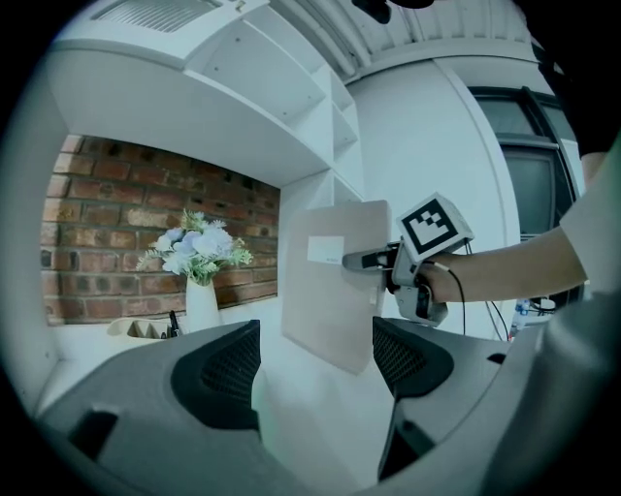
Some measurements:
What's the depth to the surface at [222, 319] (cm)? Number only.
35.4

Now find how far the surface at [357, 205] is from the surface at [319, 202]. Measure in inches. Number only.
6.8

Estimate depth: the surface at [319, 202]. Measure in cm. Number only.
41.8

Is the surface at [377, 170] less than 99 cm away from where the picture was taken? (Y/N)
Y.

